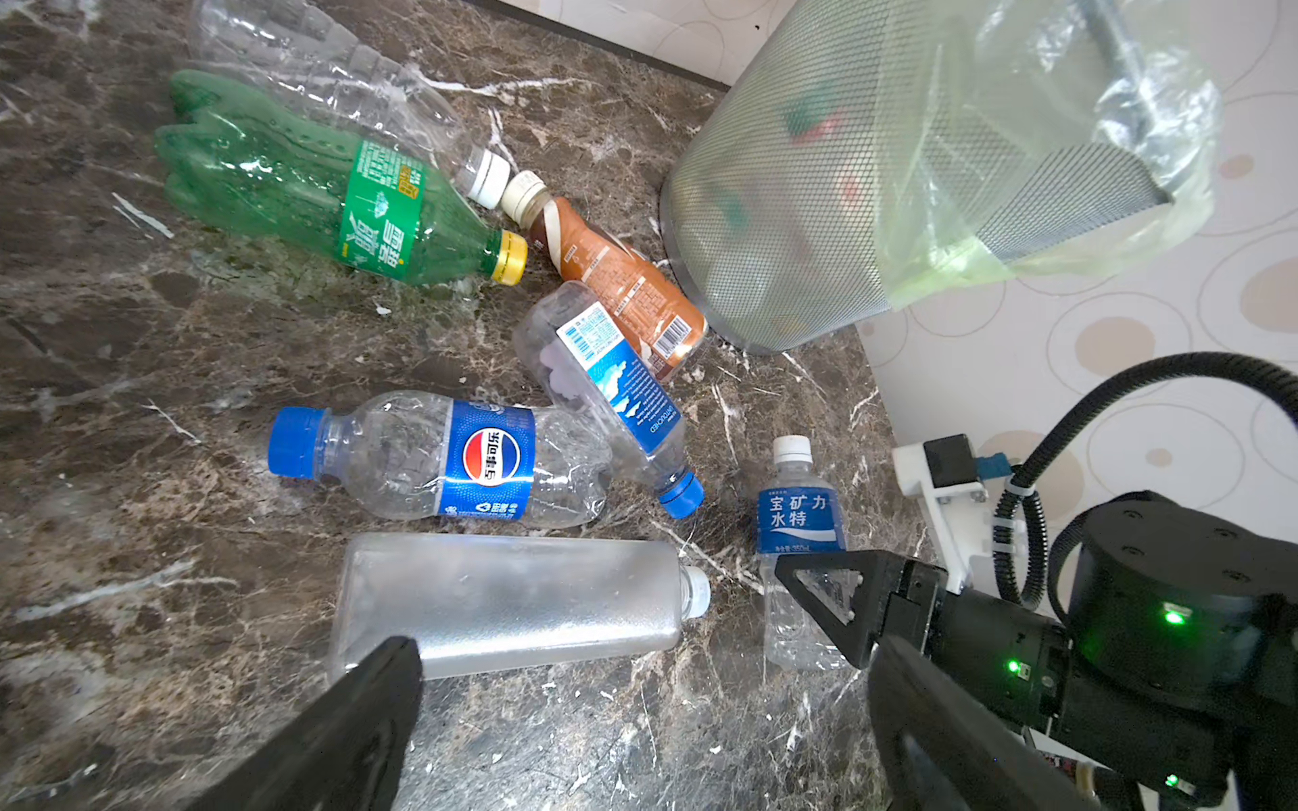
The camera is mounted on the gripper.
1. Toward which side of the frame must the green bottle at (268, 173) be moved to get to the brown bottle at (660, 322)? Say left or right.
Right.
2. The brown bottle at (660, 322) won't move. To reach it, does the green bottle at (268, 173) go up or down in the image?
Down.
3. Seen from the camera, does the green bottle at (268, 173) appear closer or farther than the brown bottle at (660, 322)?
Closer.
